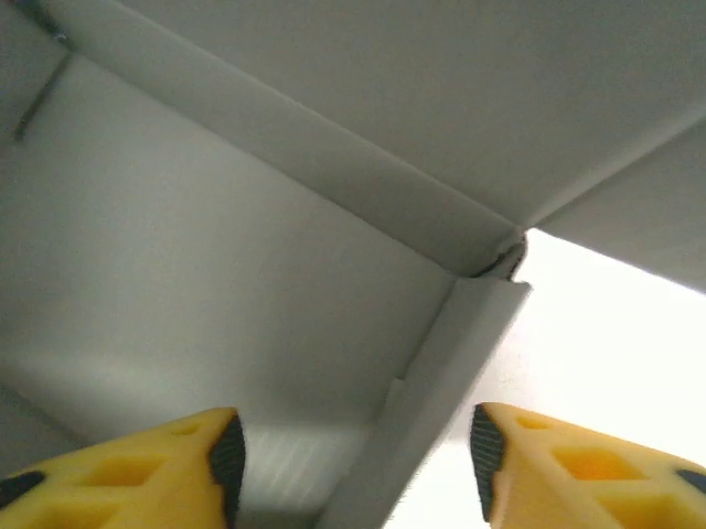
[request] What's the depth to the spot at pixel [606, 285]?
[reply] Estimated at 12.7 cm.
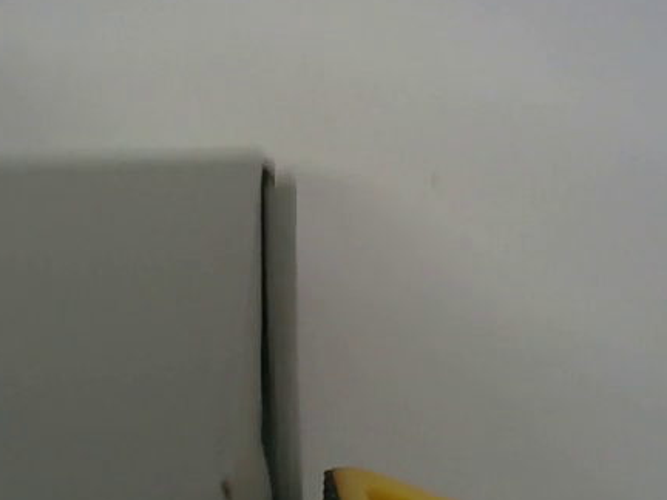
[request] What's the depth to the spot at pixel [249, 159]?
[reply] Estimated at 18.7 cm.
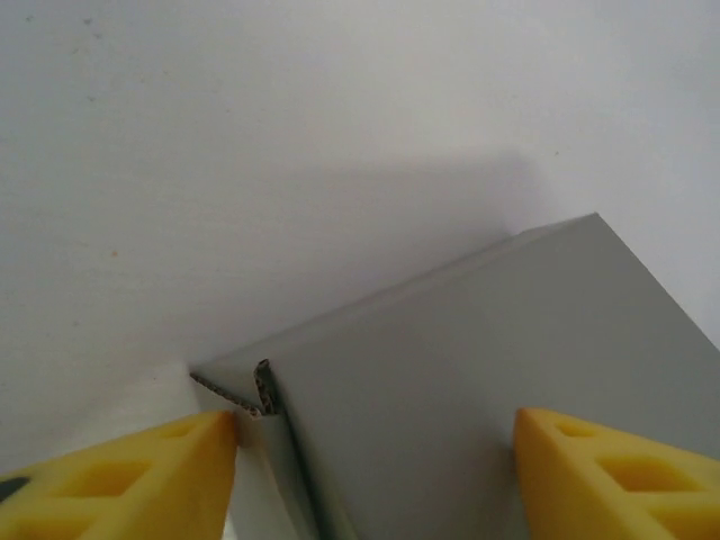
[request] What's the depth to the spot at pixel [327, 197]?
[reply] Estimated at 13.9 cm.
